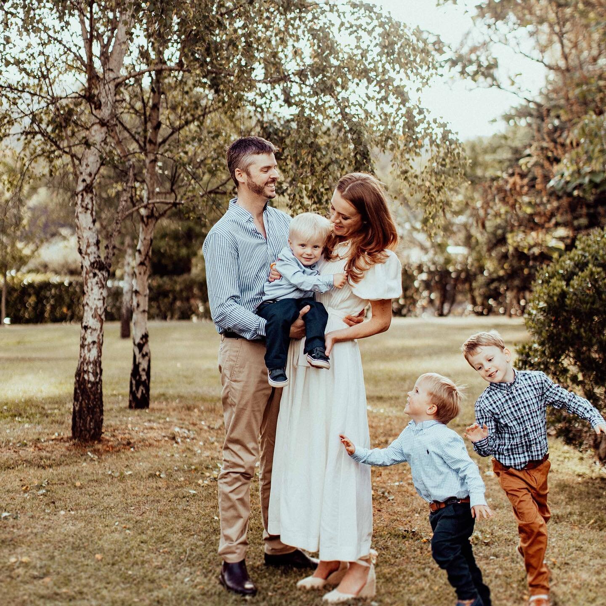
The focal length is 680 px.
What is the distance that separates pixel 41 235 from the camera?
22.5 metres

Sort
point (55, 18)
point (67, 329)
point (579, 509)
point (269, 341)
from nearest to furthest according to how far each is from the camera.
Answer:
point (269, 341) → point (579, 509) → point (55, 18) → point (67, 329)

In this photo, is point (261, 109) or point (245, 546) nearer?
point (245, 546)

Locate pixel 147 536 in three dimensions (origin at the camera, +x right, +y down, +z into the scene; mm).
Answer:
(-965, 1455, 4254)

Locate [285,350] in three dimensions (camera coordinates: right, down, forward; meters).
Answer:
(-0.08, 0.23, 3.33)

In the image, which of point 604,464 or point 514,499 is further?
point 604,464

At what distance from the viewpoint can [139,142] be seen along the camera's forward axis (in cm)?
833

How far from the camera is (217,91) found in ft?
20.5

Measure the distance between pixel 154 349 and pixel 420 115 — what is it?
1087 centimetres

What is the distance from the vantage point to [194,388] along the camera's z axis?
10.4 metres

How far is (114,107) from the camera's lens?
6.51 m

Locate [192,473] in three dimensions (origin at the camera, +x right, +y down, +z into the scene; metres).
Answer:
(-0.94, 1.45, 5.82)

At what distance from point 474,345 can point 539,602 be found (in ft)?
4.22

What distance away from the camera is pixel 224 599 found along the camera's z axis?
336cm

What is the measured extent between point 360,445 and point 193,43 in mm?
3818

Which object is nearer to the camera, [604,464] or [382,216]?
[382,216]

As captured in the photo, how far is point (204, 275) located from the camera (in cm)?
2414

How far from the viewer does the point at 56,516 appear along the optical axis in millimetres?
4512

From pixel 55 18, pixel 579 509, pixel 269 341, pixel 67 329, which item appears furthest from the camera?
pixel 67 329

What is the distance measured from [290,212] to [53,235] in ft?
77.0

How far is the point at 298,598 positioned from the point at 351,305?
147cm

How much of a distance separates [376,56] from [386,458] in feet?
13.8

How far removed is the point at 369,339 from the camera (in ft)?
57.3
